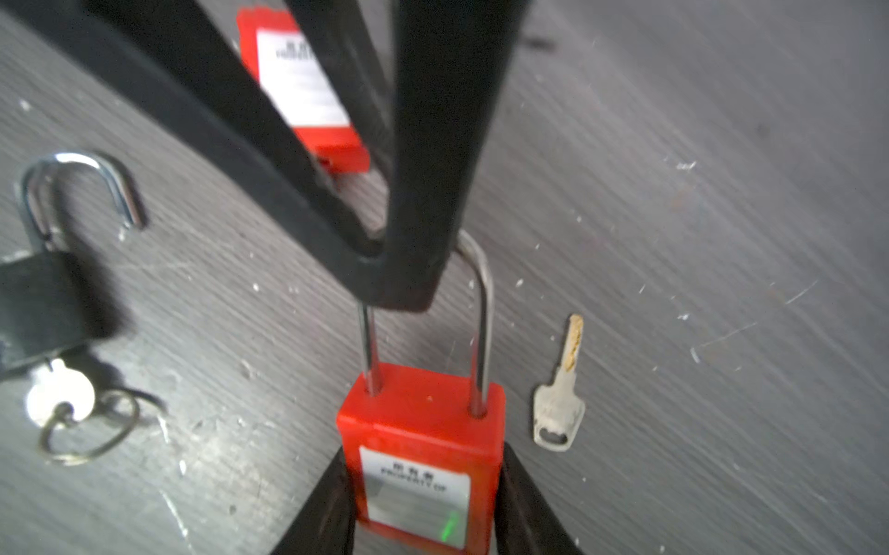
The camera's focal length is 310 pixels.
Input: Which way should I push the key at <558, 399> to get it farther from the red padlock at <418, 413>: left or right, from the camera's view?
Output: right
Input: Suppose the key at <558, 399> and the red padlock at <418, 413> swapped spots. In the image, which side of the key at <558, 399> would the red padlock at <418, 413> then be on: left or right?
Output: right
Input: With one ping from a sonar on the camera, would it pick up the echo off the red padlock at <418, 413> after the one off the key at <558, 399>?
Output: no
